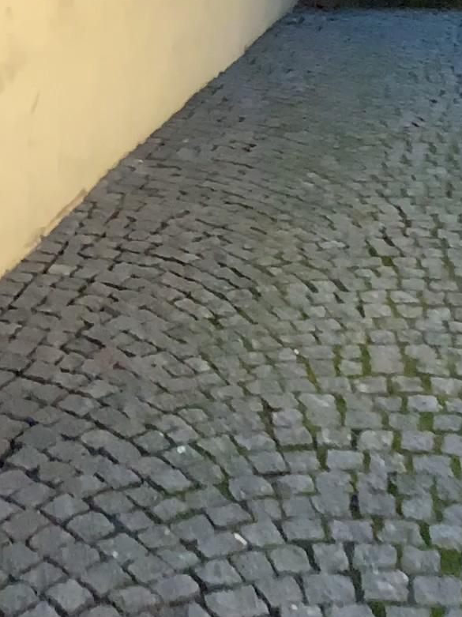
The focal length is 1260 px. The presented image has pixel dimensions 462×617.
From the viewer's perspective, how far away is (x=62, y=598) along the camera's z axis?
1.59 meters

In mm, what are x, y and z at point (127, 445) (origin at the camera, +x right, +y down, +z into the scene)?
(-162, 212, 1974)

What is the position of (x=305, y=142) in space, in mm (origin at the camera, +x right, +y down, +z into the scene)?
(220, -493, 3761)

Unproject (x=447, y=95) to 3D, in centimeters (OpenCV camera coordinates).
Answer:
(75, -74, 440)

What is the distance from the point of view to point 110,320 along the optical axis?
2432 millimetres

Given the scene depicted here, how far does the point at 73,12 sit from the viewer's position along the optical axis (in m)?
3.09

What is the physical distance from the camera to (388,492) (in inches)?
73.2

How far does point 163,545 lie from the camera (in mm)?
1713

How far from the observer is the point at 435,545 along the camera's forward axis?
1724 mm

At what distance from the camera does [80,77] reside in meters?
3.18

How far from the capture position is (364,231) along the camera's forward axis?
118 inches

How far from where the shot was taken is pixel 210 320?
2.45 meters
